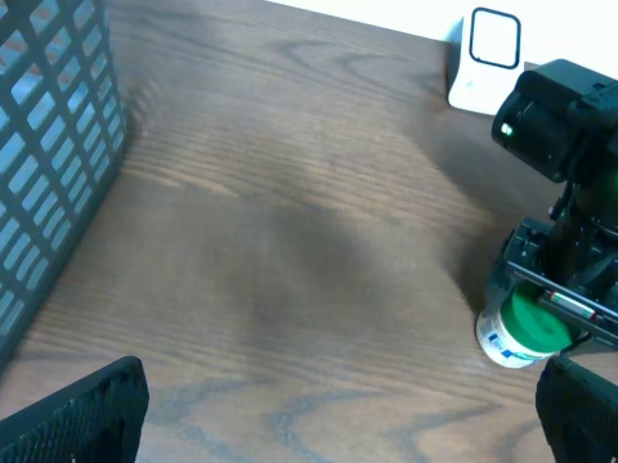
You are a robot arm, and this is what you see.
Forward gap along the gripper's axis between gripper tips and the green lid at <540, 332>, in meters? 0.206 m
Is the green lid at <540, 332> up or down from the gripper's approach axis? down
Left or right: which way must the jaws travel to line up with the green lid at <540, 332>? right
